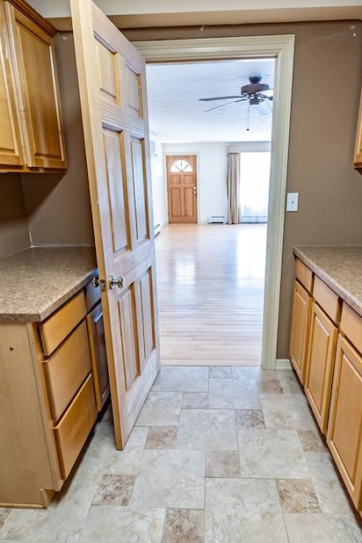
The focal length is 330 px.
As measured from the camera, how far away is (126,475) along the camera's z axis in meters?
1.59

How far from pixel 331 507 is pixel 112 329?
1226 millimetres

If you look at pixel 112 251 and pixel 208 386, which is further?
pixel 208 386

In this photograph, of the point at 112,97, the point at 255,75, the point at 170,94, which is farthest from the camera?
the point at 170,94

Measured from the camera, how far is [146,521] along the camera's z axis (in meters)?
1.36

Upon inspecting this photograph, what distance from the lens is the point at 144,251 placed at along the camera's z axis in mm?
2037

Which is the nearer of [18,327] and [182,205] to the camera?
[18,327]

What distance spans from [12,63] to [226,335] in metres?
2.35

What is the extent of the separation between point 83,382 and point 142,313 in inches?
21.6

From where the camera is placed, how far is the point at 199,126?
6.66 meters

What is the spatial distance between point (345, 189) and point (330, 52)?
2.54 feet

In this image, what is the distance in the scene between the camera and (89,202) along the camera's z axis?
2212 millimetres

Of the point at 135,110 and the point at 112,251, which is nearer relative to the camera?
the point at 112,251

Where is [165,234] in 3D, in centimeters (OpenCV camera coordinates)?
(-33, -91, 822)

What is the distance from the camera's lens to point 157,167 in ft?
29.0

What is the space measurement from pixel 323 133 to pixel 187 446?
1964 mm

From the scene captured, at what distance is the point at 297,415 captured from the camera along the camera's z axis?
1.90 meters

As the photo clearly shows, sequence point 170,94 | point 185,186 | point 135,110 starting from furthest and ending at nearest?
point 185,186 > point 170,94 > point 135,110

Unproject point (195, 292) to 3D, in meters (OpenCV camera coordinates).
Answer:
(0.20, 0.26, 4.09)

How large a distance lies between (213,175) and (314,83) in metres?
7.87

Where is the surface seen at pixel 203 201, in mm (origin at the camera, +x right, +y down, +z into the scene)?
(714, -2056, 9823)

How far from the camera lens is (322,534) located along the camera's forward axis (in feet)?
4.05

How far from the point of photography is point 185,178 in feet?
32.1
